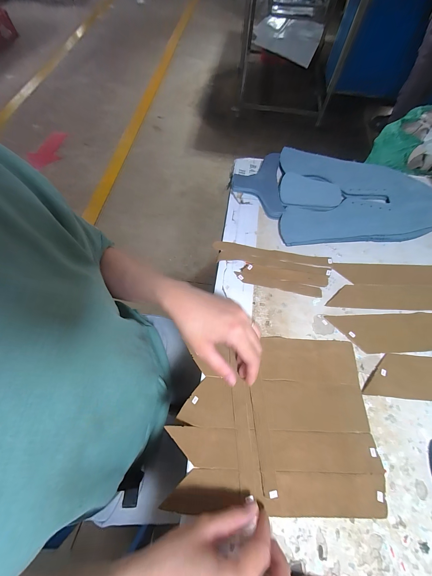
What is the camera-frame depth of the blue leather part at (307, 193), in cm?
41.9
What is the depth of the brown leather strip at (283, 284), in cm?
34.7
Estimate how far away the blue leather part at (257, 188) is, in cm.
42.7
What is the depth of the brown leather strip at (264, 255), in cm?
37.1
